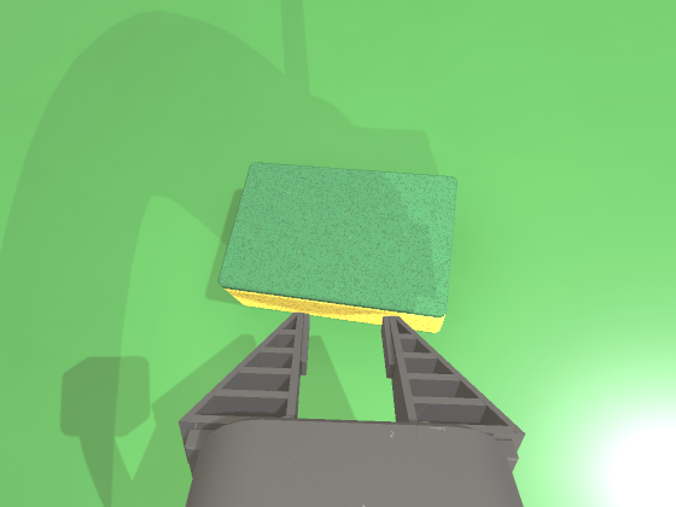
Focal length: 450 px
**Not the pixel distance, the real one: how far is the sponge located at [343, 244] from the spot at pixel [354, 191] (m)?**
The distance is about 0.030 m.

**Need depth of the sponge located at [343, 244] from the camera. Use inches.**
8.6 in from the camera.

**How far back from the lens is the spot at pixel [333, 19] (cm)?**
Looks like 32.9 cm.

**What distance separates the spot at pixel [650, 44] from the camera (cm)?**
It's 28.5 cm away.

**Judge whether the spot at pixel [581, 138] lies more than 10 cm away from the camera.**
yep

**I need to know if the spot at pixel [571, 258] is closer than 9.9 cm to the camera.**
nope

